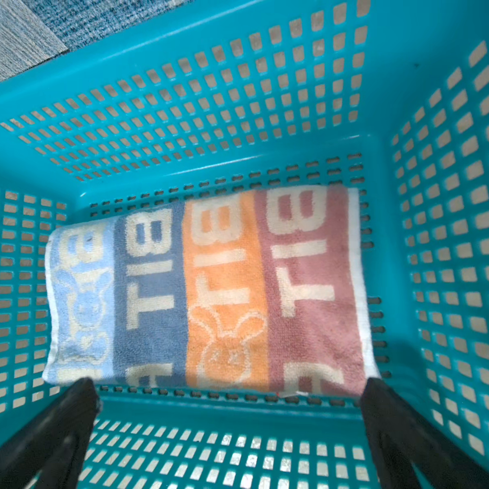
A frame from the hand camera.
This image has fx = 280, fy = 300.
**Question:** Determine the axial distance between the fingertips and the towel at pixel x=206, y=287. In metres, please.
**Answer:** roughly 0.117 metres

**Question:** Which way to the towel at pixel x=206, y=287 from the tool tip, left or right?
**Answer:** left

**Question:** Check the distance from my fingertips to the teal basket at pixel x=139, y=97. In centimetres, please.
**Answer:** roughly 17.9 centimetres

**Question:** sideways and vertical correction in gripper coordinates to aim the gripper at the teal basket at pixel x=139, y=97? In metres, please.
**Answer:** 0.058 metres left; 0.085 metres up

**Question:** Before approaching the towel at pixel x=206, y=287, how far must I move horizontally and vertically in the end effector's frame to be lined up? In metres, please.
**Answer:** 0.016 metres left; 0.041 metres down

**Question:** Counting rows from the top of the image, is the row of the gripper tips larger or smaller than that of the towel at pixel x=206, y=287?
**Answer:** larger

